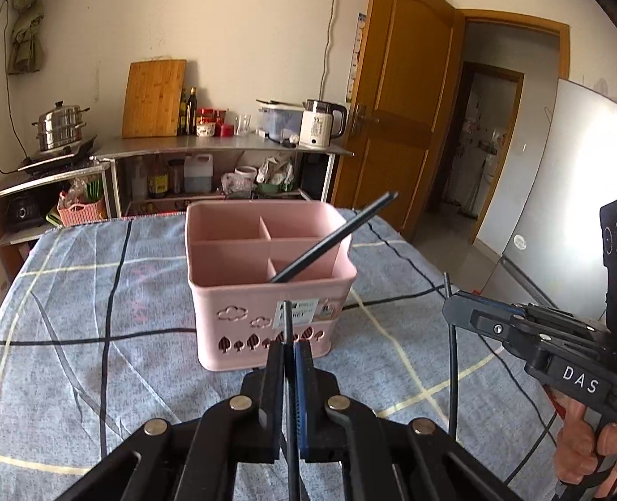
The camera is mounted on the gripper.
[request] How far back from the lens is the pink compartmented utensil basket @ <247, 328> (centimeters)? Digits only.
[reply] 23.3
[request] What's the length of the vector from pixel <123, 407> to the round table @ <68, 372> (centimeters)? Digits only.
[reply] 8.3
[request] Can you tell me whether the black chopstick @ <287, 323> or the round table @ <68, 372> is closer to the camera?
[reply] black chopstick
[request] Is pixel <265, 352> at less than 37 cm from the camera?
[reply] yes
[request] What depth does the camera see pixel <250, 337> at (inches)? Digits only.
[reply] 9.6
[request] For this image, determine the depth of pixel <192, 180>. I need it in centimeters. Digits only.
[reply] 135.3
